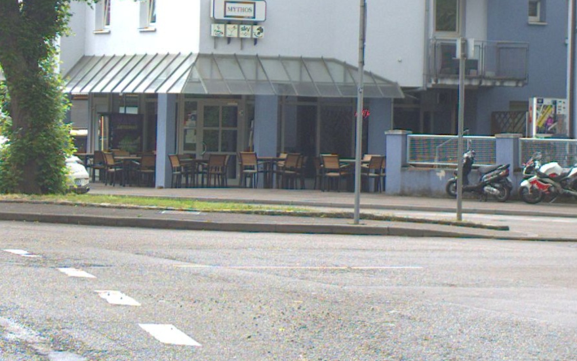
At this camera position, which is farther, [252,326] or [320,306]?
[320,306]

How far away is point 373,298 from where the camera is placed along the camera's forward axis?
19613 mm

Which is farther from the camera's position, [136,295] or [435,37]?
[435,37]

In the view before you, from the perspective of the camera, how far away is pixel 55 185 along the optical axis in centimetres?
3803

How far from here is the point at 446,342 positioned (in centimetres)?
1580

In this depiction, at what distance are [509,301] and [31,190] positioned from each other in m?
19.0

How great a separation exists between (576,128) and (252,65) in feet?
27.3

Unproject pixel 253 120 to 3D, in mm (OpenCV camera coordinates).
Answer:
(-989, -1691, 64002)

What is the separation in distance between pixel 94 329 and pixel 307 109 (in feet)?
162

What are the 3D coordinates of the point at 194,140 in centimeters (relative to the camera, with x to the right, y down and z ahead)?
(-241, -102, 5748)

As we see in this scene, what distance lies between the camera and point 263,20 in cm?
5610

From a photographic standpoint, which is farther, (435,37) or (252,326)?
(435,37)

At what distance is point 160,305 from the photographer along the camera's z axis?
17867 millimetres

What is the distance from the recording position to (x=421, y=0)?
57.8 m

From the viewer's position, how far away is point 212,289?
65.4 ft

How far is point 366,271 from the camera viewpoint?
23758mm

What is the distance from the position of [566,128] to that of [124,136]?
14456 mm

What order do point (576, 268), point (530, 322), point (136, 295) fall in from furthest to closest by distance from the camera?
point (576, 268)
point (136, 295)
point (530, 322)

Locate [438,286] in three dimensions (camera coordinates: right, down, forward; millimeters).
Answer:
(1447, 1013, 21868)

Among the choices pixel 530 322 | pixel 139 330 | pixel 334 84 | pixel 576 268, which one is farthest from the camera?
pixel 334 84

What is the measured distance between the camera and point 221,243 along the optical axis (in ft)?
91.2

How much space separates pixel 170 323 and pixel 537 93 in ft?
148

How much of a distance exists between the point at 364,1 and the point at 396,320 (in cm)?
4047
